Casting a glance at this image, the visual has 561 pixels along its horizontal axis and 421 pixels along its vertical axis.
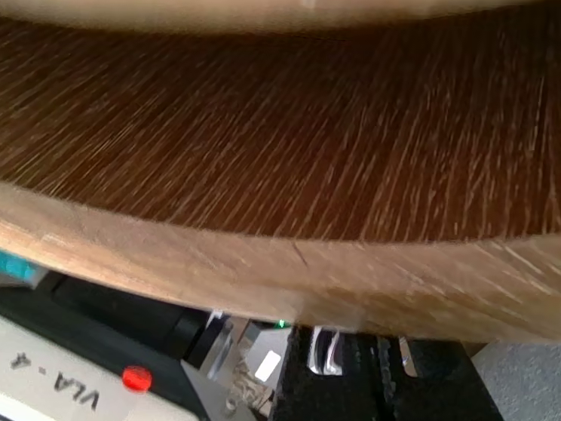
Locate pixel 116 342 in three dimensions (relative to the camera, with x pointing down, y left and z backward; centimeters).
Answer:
(10.3, 12.8, -38.0)

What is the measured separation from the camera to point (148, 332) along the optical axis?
42.2 cm

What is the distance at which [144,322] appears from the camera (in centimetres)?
42.4

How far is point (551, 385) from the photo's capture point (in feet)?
1.87

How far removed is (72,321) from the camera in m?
0.38

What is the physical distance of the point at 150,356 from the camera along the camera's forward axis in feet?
1.26

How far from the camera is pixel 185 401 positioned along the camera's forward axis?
35.5 centimetres

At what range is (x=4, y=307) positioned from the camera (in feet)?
1.20

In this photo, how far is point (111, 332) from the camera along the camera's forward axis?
0.39m

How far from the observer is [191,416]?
0.34m

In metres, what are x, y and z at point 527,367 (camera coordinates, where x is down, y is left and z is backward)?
(0.214, -0.338, -0.639)
